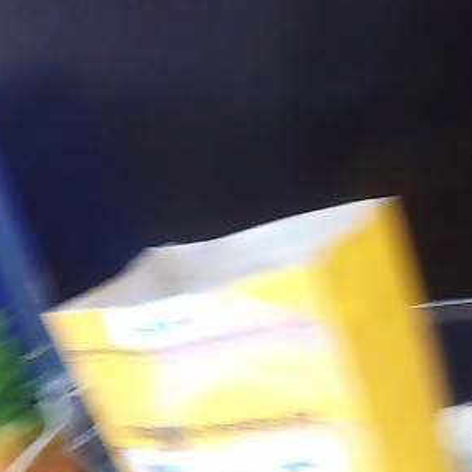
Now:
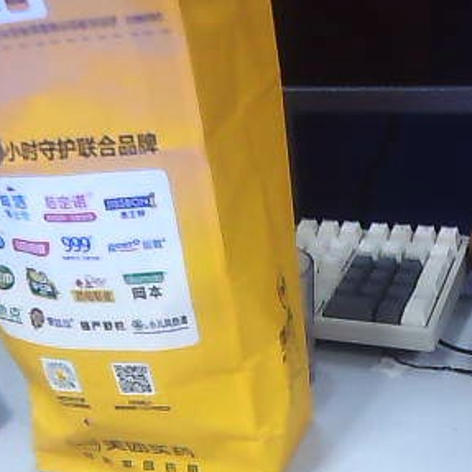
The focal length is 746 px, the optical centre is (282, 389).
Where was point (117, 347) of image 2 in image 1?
out of view
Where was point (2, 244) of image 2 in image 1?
out of view
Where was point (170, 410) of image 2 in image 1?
out of view
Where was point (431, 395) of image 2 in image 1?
out of view
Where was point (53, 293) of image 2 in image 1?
out of view
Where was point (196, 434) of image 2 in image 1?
out of view
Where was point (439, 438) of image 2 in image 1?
out of view
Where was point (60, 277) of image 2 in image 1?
out of view
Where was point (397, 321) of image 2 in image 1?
out of view
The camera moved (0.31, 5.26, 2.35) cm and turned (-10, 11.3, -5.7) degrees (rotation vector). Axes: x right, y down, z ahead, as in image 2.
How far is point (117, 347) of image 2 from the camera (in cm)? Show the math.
In image 1: out of view, so can't triangulate
Depth ≈ 36.6 cm
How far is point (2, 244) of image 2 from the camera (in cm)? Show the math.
In image 1: out of view, so can't triangulate
Depth ≈ 35.5 cm
